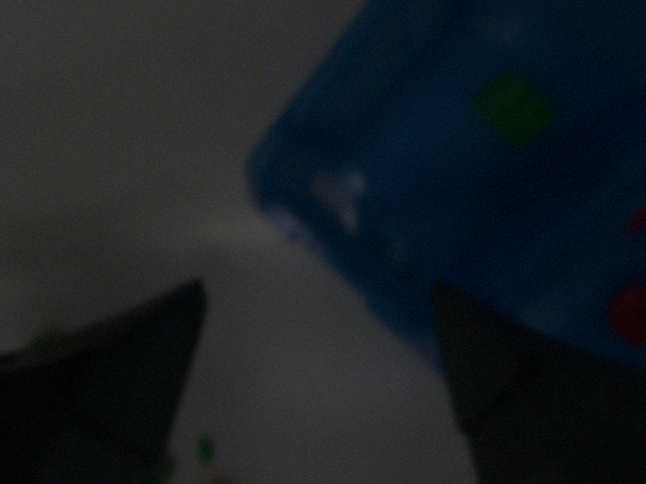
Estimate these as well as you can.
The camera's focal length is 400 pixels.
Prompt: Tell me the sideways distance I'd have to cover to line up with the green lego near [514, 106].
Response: Right by 12.7 centimeters

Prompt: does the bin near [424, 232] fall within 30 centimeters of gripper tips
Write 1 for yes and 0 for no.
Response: 1

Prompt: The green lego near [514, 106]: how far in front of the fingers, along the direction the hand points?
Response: Around 15.7 centimeters

